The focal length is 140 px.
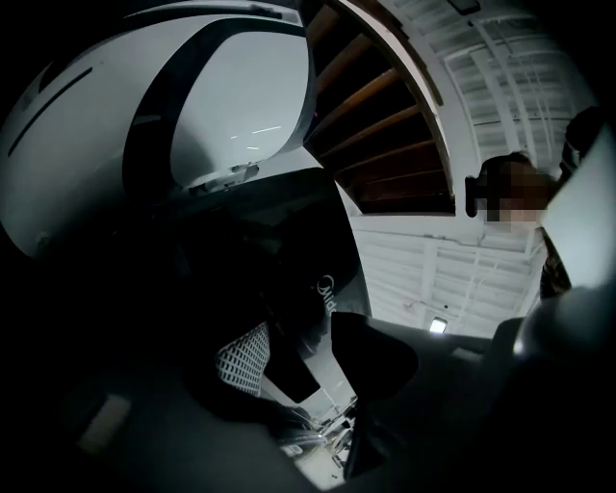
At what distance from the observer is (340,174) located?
179.3 cm

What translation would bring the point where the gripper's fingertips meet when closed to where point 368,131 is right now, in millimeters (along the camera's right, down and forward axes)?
(546, -1032, 901)

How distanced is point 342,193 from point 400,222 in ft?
2.857

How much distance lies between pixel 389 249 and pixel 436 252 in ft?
2.431

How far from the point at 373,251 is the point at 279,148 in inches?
98.39

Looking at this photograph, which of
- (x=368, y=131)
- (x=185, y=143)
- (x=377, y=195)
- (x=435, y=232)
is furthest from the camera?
(x=377, y=195)

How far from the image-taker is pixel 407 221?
151.9 centimetres

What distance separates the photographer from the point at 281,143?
1.121ft

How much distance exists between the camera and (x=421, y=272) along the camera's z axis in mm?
1750

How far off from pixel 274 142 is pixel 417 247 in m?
2.106

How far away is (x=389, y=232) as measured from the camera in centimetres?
182.6

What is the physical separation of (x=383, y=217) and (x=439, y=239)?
0.739 m

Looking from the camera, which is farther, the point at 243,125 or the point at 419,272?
the point at 419,272

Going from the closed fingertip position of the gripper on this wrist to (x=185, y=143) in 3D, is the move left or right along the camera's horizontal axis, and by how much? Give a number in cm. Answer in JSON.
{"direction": "left", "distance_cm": 21.5}

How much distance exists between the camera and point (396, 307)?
2.501 metres

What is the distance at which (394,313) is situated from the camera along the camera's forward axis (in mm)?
2624

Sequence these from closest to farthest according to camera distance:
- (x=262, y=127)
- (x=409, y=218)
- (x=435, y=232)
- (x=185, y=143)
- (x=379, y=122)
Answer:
(x=185, y=143)
(x=262, y=127)
(x=379, y=122)
(x=435, y=232)
(x=409, y=218)

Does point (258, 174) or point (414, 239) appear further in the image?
point (414, 239)

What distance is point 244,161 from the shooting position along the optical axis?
34.6 cm

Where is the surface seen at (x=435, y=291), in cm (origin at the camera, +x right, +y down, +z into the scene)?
(188.1, 66.9, 161.3)

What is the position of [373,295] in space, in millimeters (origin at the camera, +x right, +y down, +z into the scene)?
(1571, 1138, 2991)

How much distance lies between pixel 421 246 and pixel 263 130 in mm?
2112

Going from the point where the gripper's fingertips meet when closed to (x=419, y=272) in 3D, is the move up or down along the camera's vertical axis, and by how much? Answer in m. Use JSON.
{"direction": "down", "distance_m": 0.361}

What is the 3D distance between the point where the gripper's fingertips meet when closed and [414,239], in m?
2.020

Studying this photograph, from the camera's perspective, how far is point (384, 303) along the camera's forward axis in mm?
2809

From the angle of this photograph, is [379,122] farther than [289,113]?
Yes

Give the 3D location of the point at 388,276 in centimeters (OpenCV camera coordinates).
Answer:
(152.3, 58.4, 238.3)
